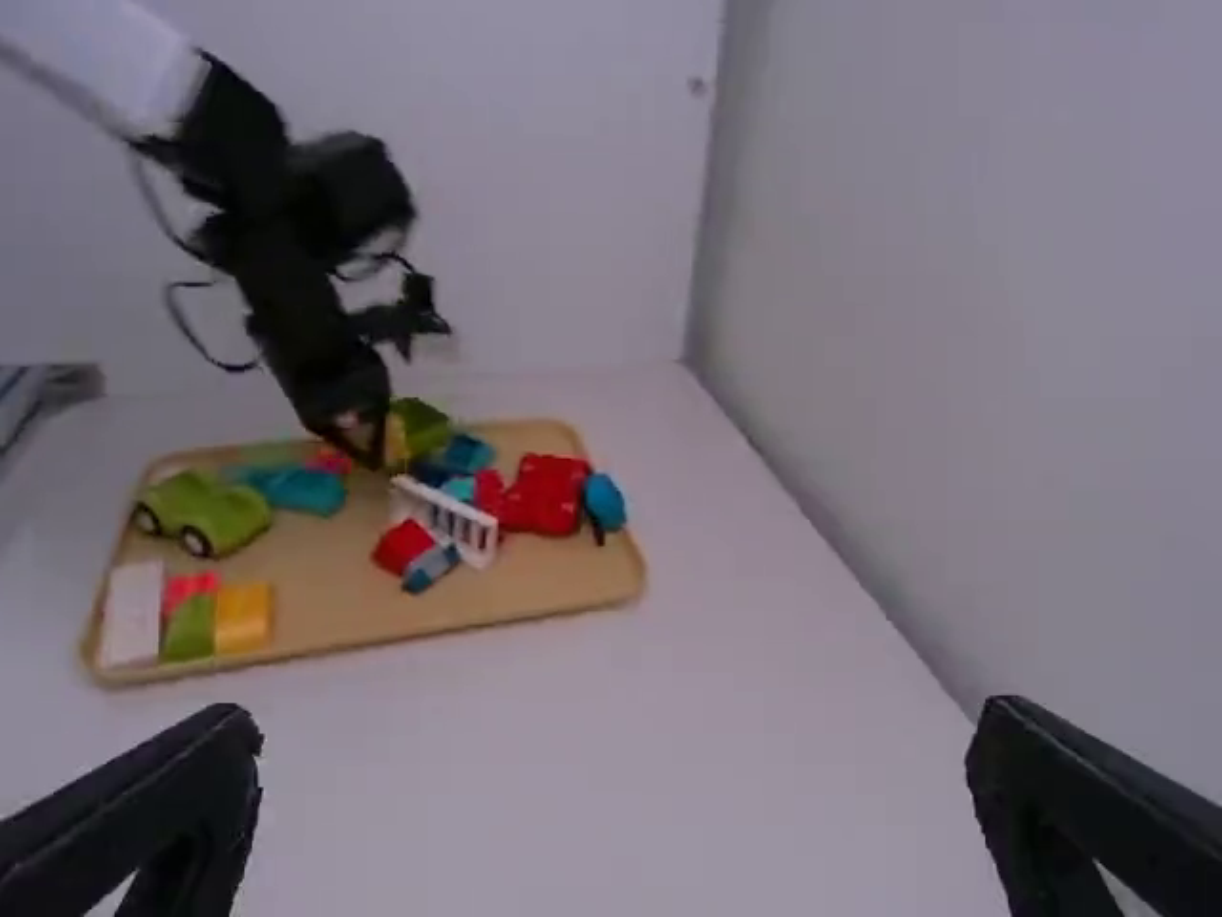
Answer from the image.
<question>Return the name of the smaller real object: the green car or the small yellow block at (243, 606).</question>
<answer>The small yellow block</answer>
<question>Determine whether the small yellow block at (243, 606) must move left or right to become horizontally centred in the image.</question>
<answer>Right</answer>
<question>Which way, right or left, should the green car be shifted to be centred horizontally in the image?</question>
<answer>Right</answer>
